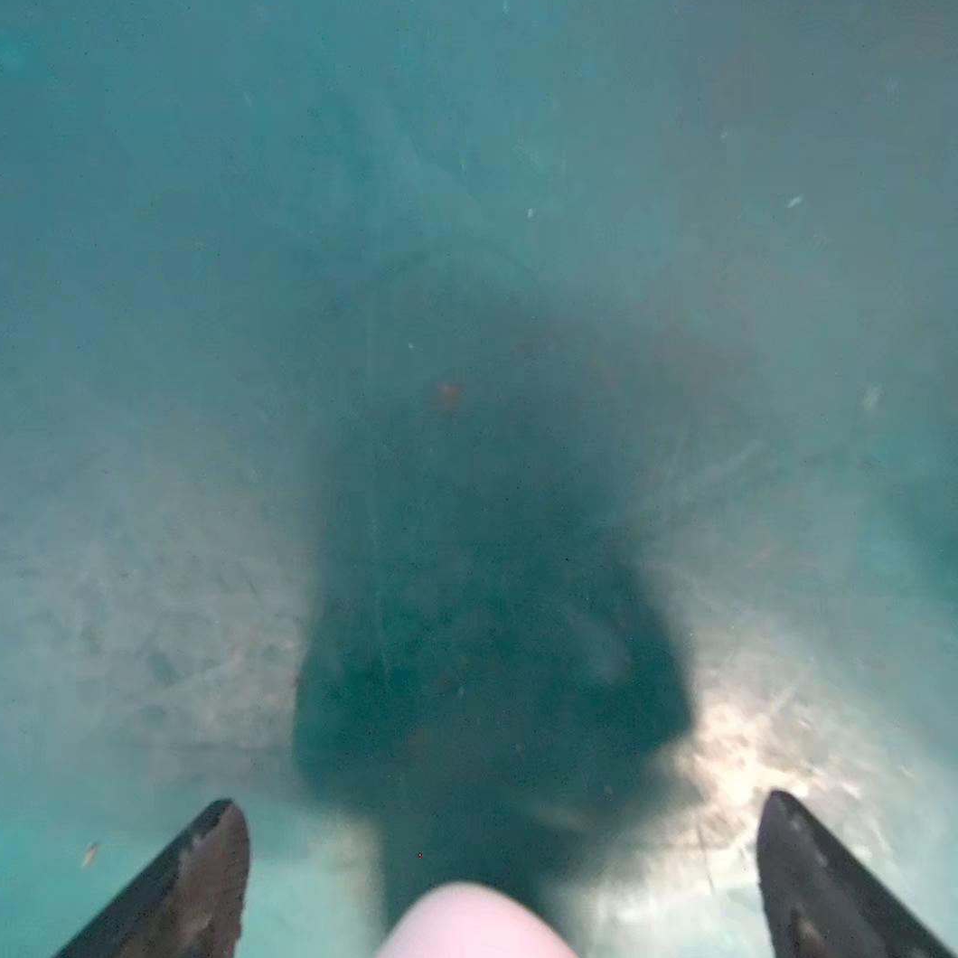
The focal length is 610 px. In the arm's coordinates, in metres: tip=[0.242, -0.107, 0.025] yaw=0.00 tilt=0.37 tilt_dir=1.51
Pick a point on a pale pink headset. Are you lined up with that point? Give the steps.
Pale pink headset: at (475, 921)
Spot straight below the gripper: (496, 753)
Error right in the image ≈ -0.004 m
Error up in the image ≈ -0.028 m
Image right, in the arm's axes = (cos(yaw), sin(yaw)) = (cos(0.00), sin(0.00)) = (1.000, 0.000)
Image up, in the arm's axes = (-sin(yaw), cos(yaw)) = (0.000, 1.000)
Move = error right × image right + error up × image up = -0.004 × (1.000, 0.000) + (-0.028) × (0.000, 1.000) = (-0.004, -0.028) m
Goal = tip + move = (0.242, -0.107) + (-0.004, -0.028) = (0.238, -0.135) m
Length of the move = √((-0.004)² + (-0.028)²) = 0.028 m
Lined up (within 0.02 m)? 0.028 ≥ 0.02, so no
